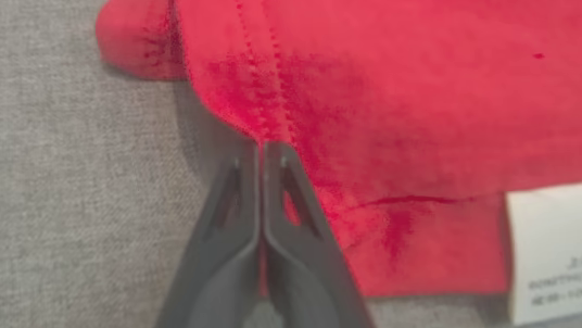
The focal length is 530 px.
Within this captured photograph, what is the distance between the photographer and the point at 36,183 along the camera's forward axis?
116mm

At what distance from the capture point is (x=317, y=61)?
0.345 feet

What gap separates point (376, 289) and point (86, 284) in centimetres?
6.1

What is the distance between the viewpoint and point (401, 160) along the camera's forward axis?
0.352 feet

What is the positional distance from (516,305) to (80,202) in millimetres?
96

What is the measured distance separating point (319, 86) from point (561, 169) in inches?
2.04

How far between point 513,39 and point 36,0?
0.122 metres

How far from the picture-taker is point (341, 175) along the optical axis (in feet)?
0.362

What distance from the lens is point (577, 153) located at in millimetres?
109

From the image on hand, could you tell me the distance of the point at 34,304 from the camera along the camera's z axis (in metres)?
0.106

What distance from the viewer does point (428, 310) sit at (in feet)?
0.414

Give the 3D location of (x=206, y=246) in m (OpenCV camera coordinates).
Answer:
(-0.012, 0.012, 0.079)

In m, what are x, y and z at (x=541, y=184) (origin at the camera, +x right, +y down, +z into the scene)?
(0.050, 0.004, 0.110)

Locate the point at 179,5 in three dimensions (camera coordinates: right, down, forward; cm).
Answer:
(-2.3, -3.3, 10.8)

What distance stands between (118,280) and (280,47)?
0.059m

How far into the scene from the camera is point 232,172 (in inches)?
3.62

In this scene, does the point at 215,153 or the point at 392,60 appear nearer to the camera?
the point at 392,60

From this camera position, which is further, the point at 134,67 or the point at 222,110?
the point at 134,67

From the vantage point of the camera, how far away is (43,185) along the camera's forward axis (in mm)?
117
